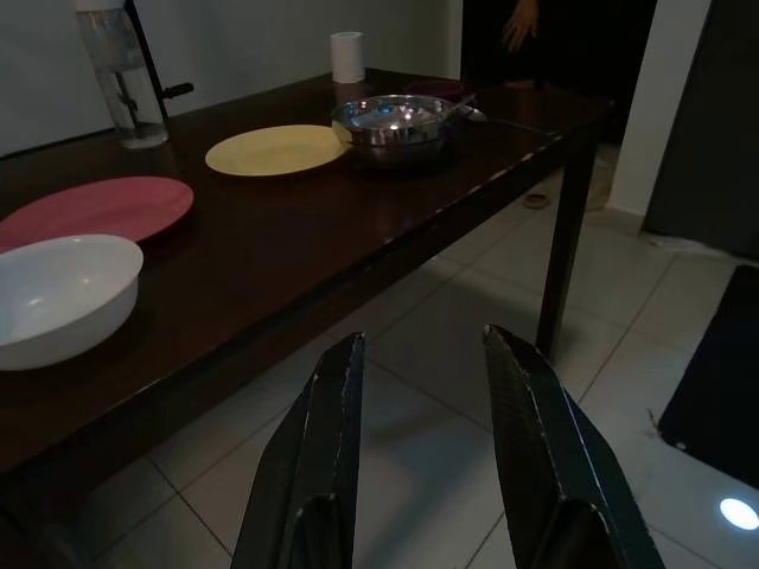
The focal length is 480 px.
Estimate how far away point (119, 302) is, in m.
0.344
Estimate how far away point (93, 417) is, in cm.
30.4
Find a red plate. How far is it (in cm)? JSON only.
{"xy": [135, 206], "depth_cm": 57.3}
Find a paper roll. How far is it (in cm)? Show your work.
Position in the image: (346, 44)
Opposite edges: (331, 58), (362, 56)
Span in pixels = √((362 − 331)² + (58 − 56)²) = 31 px
True span ≈ 6.7 cm
Depth = focal length × true span / span in pixels = 480 × 6.7 / 31 = 103.7 cm
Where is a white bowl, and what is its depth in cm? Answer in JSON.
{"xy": [67, 287], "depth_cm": 39.9}
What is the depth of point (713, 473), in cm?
97.8
